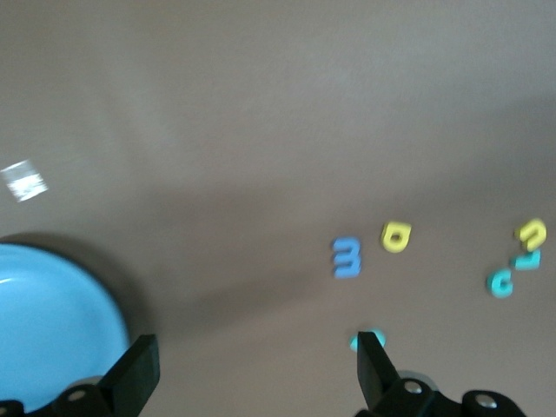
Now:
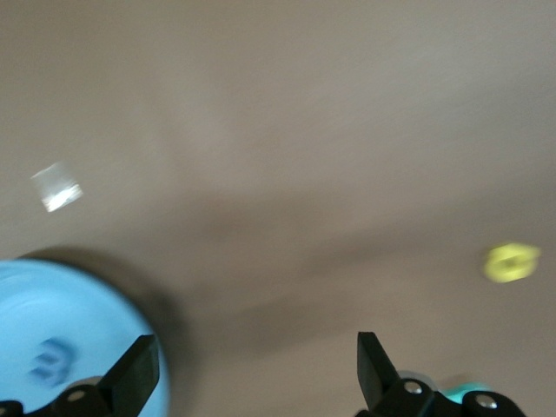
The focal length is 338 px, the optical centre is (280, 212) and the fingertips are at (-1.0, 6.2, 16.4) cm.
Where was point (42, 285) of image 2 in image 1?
[17, 266]
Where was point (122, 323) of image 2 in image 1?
[92, 301]
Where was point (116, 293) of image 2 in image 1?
[86, 274]
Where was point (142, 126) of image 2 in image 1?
[99, 128]
